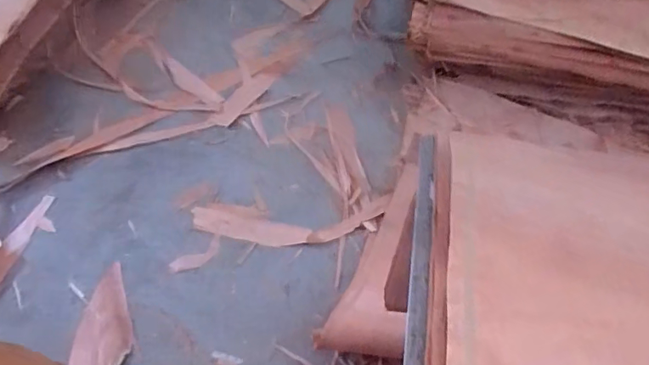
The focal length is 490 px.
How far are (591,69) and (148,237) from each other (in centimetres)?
137.4

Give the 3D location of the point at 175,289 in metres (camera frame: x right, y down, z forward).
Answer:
(-0.375, 0.268, 1.234)

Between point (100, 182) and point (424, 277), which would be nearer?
point (424, 277)

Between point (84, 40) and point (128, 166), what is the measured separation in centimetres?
55.2

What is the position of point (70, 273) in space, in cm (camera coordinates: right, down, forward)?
(-66.2, 23.7, 127.6)

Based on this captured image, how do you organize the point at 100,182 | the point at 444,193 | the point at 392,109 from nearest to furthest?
the point at 444,193
the point at 100,182
the point at 392,109

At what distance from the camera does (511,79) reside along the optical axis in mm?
1555

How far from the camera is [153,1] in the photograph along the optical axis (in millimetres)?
1966

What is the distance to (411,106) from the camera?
171.0 cm

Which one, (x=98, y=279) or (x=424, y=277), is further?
(x=98, y=279)

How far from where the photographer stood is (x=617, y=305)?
37.5cm

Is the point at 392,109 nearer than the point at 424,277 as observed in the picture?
No

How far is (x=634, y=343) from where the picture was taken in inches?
14.10

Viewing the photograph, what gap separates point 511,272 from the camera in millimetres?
387

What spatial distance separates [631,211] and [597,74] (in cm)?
124.6

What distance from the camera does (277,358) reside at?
111.6cm

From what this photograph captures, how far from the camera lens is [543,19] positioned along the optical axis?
58.89 inches

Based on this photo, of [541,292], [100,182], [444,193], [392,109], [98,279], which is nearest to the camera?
[541,292]

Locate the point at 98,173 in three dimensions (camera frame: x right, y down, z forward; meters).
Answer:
(-0.644, -0.025, 1.401)

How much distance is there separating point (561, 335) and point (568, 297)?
0.033m

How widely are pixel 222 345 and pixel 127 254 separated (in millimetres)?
362

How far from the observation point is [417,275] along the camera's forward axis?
395 mm

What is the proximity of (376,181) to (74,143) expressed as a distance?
0.886 meters
